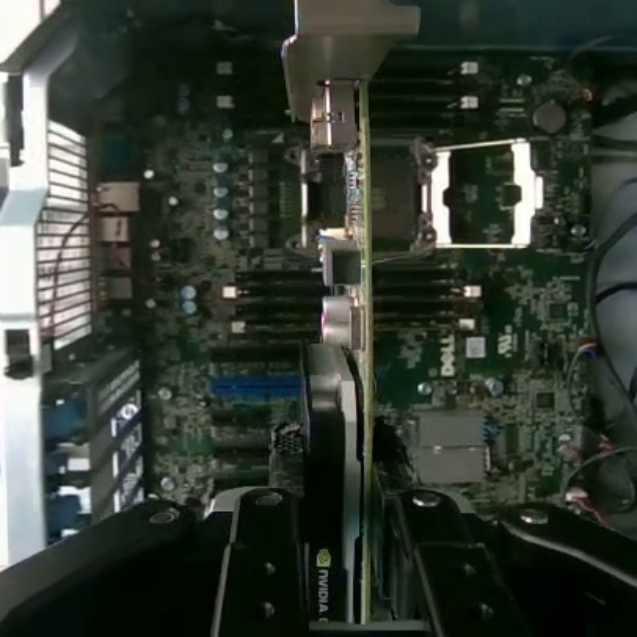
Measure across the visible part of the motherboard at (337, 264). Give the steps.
Actual size ≈ 29.7 cm
Edge pixels: (107, 266), (583, 263)
Size in pixels = sqrt((583 - 107)^2 + (266 - 263)^2) = 476 px
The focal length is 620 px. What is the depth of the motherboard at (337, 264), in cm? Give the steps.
Distance = focal length * actual size / size in pixels = 620 * 29.7 / 476 = 38.7 cm
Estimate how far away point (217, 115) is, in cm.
38.1
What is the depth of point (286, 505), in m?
0.10
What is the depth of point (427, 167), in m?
0.38
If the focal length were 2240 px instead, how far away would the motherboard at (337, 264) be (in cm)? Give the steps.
Distance = focal length * actual size / size in pixels = 2240 * 29.7 / 476 = 139.8 cm
